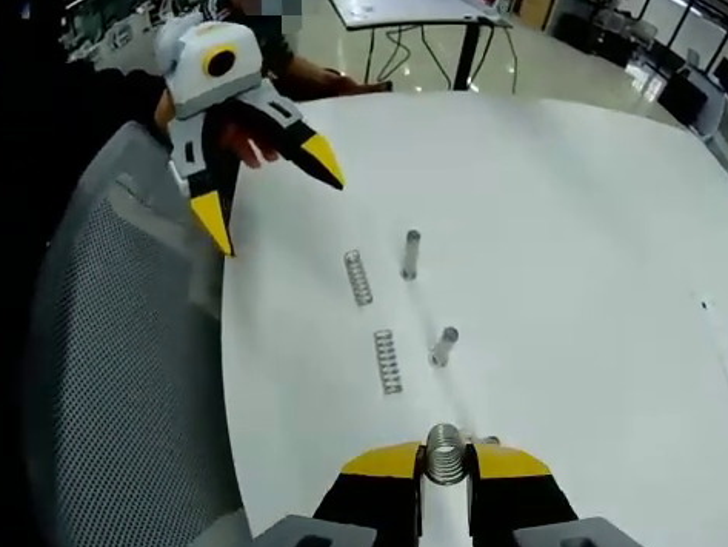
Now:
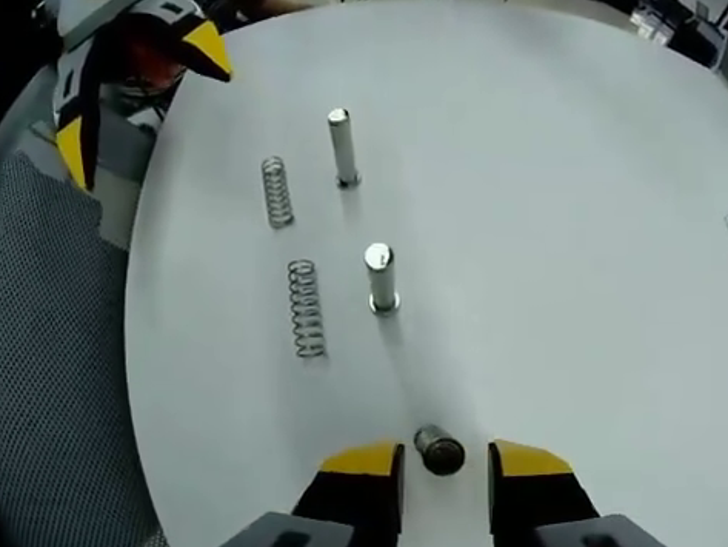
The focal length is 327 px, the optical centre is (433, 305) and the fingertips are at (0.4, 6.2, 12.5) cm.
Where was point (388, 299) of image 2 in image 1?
[444, 358]
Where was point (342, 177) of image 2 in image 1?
[408, 271]
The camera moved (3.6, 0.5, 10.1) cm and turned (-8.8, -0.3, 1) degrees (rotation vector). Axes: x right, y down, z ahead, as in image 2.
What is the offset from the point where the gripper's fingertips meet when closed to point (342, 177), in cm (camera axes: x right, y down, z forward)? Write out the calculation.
Same point in image 1: (408, 271)
Lens distortion: too large to triangulate
Depth by eye ~ 19.1 cm
Right of the camera ~ -5.8 cm
Down from the camera ~ -8.1 cm
Offset = (right, down, depth) - fingertips = (-5.8, -8.1, 19.1) - (0.4, 6.2, 12.5) = (-6.2, -14.3, 6.6) cm
If I closed now, would that point be between the fingertips? no
